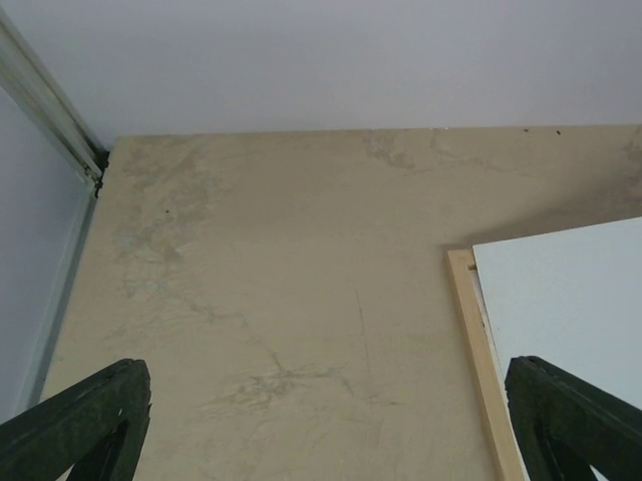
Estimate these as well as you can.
Tell me whether the wood strip is left or right of the end effector.
[1] left [2] right
2
Quick check: fingertips to the wood strip, along the approach axis, how far?
[1] 12.6cm [2] 4.1cm [3] 7.2cm
1
